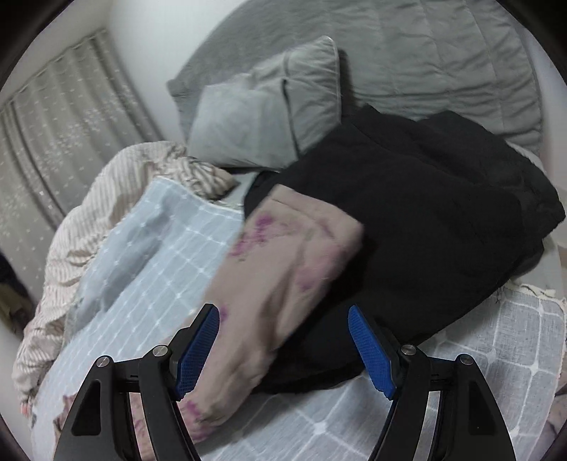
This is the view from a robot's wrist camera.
Where in the image do you see a pillow, and how far from the camera (in cm)? Write "can't see it" for anything that's not in the picture.
Answer: column 262, row 106, 53.1 cm
Check which of the surface at column 328, row 342 and the surface at column 218, row 157 is farther from the camera.
Answer: The surface at column 218, row 157
Find the distance between the surface at column 205, row 334 and the camera.
Answer: 8.7 cm
